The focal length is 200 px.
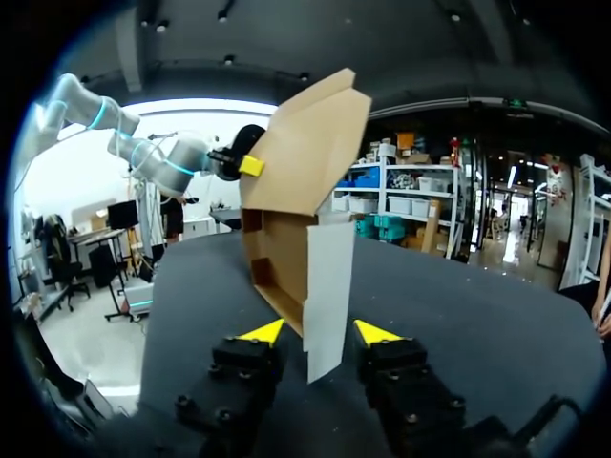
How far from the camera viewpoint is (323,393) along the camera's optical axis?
0.136 m

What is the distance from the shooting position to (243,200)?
28.1cm

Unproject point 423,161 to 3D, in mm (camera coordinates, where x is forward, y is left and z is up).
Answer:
(2206, -1361, 1092)

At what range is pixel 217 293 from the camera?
0.996ft

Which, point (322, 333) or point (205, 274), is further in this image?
point (205, 274)

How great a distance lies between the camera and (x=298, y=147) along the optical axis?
7.61 inches

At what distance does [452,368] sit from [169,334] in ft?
1.082

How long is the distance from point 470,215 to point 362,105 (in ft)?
8.599

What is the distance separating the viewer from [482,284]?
32.4 centimetres

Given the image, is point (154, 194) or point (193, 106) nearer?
point (154, 194)

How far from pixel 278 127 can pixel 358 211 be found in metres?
3.122

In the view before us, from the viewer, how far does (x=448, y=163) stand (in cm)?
198.3

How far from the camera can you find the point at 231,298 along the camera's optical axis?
293 millimetres

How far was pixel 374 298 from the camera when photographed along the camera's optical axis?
30.8 cm

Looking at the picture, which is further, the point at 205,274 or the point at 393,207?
the point at 393,207

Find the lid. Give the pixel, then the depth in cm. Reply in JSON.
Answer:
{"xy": [305, 144], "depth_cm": 18.3}

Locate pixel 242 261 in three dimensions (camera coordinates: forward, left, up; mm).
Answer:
(467, 191, -42)

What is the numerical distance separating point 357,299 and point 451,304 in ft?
0.530
